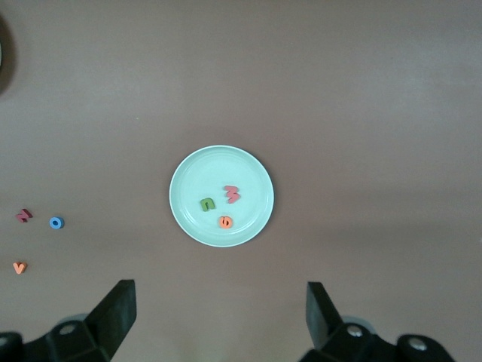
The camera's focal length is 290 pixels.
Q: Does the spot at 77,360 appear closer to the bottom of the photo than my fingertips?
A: Yes.
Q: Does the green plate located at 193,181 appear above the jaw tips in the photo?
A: Yes.
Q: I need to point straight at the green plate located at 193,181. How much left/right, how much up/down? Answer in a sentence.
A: In the plane at right angles to the fingers, the tool must move to align with the green plate located at 193,181 by 0.08 m left and 0.01 m up.
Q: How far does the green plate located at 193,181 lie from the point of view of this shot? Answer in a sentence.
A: The camera sees the green plate located at 193,181 at a depth of 0.57 m.
